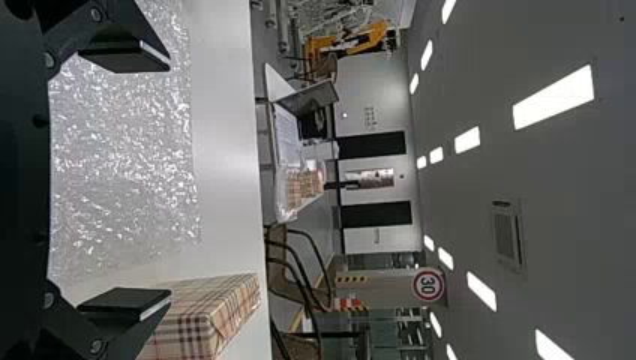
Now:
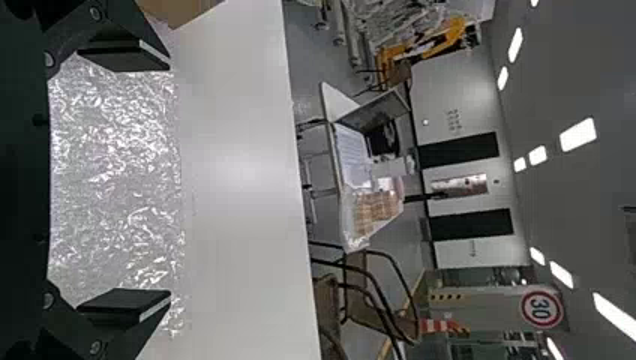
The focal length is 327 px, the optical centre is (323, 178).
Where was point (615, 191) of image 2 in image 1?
[490, 188]
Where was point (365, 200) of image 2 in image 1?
[295, 177]
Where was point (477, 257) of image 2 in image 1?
[380, 243]
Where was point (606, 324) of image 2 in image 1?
[475, 298]
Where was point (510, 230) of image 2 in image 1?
[409, 220]
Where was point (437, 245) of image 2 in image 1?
[346, 232]
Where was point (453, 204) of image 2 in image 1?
[363, 195]
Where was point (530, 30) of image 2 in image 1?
[439, 44]
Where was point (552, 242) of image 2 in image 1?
[441, 230]
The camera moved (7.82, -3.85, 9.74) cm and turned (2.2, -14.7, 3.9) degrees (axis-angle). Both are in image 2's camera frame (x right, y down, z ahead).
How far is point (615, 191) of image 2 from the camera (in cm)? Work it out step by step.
In image 1: (490, 188)
Lens distortion: small
With the camera's turn undone = (490, 188) rotated by (-2.2, 14.7, -3.9) degrees = (616, 187)
Shift in y = 187 - 191 = -4 px, too small to triangulate
Depth ≈ 373.5 cm
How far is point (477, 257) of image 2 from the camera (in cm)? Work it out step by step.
In image 1: (380, 243)
Lens distortion: small
With the camera's turn undone = (380, 243) rotated by (-2.2, 14.7, -3.9) degrees = (479, 255)
Shift in x = 479 - 477 = 2 px, too small to triangulate
Depth ≈ 991.5 cm
